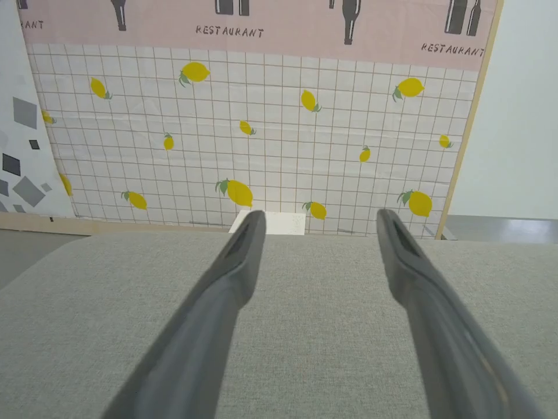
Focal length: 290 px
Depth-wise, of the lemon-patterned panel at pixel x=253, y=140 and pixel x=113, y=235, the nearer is pixel x=113, y=235.
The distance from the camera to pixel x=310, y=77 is 74.5 cm.
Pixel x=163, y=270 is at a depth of 35.1 cm.
